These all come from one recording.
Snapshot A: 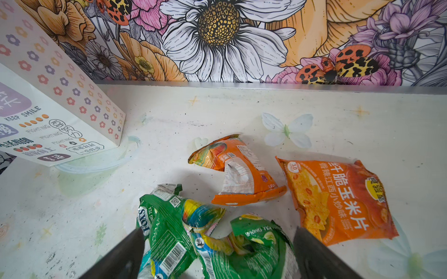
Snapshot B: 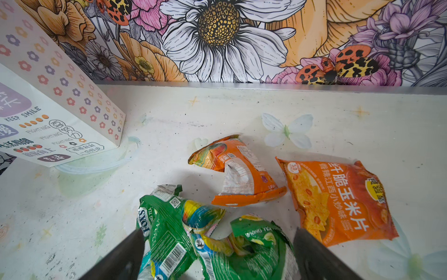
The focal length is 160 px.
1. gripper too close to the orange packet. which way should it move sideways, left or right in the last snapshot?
left
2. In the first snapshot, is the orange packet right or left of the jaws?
right
